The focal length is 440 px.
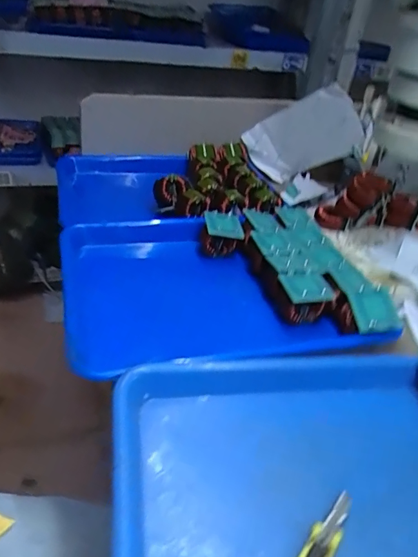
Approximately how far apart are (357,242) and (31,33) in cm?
111.3

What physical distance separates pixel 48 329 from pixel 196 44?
1085 mm

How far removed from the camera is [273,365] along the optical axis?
1.246 ft

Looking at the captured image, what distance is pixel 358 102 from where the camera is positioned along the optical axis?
862mm

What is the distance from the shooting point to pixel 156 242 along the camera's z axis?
57.6cm

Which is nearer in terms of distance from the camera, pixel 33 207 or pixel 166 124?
pixel 166 124

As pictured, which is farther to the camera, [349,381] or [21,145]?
[21,145]

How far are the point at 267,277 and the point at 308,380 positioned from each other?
0.597 ft

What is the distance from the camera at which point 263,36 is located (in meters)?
1.467

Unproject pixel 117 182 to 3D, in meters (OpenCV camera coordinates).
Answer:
(-0.161, -0.167, 0.769)

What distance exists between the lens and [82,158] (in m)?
0.754

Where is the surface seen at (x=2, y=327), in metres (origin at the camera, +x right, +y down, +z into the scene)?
(-0.724, 0.173, 1.541)

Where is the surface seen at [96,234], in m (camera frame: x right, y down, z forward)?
(-0.140, -0.054, 0.549)

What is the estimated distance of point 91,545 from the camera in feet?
1.241

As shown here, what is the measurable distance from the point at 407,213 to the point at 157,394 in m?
0.477

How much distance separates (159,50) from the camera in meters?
1.289

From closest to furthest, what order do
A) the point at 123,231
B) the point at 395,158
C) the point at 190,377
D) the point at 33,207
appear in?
the point at 190,377 → the point at 123,231 → the point at 395,158 → the point at 33,207

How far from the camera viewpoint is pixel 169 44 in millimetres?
1296

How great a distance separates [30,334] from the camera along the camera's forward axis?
5.120 feet

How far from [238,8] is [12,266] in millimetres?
1292

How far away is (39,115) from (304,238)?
1513mm

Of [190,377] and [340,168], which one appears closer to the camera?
[190,377]

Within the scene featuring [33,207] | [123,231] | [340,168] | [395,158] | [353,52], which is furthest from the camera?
[33,207]
